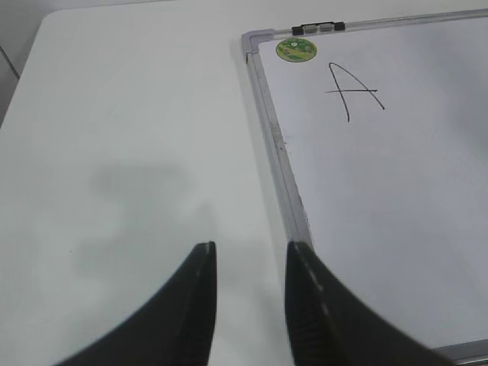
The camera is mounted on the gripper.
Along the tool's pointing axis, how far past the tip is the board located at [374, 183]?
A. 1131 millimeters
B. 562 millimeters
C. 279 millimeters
C
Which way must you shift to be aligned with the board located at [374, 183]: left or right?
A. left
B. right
B
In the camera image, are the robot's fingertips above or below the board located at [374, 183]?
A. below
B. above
A
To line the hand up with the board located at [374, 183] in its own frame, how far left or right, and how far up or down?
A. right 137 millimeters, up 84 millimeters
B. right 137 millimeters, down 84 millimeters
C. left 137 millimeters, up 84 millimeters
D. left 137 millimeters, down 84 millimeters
B
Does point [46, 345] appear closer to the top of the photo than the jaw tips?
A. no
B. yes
A
